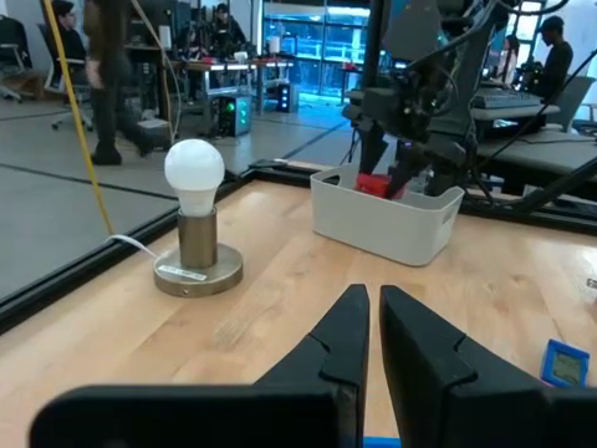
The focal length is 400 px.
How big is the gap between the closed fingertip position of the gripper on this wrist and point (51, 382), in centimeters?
31.0

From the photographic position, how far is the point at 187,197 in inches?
16.45

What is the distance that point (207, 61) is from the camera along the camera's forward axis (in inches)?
168.47

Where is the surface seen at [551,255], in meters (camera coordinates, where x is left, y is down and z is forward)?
(-0.381, 0.048, 0.571)

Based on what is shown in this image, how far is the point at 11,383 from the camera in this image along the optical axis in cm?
31.7

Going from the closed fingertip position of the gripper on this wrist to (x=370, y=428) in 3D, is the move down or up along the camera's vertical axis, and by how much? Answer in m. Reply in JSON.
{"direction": "down", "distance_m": 0.128}

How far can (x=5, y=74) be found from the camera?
206.97 inches

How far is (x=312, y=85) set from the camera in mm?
4826

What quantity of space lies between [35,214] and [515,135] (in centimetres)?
272.7

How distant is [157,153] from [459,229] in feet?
13.300

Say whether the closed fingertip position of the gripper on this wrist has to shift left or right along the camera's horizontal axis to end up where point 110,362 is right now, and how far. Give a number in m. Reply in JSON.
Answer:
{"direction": "left", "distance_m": 0.173}

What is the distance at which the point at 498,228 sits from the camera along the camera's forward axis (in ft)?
2.165

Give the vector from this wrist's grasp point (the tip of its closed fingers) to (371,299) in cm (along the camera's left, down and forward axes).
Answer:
(-6.1, 6.3, 33.4)

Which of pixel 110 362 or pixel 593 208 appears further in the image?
pixel 593 208

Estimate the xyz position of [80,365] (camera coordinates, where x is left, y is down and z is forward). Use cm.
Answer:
(17.4, 11.3, 33.6)

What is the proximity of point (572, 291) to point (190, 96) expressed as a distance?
477.1 centimetres

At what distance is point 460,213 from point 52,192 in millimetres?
3085

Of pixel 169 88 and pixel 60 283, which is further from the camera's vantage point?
pixel 169 88

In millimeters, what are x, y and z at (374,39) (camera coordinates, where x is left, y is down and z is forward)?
(-215, -517, 1112)

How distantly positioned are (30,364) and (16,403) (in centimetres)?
4.0

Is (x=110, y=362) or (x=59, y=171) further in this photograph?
(x=59, y=171)

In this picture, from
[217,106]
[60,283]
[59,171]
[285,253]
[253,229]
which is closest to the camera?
[60,283]

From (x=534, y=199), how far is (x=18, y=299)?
75.8 cm

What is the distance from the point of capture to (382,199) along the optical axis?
0.503 metres

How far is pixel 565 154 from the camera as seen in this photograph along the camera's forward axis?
0.931 m

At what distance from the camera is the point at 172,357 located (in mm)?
347

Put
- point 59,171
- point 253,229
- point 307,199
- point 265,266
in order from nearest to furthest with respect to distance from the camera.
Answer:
point 265,266
point 253,229
point 307,199
point 59,171
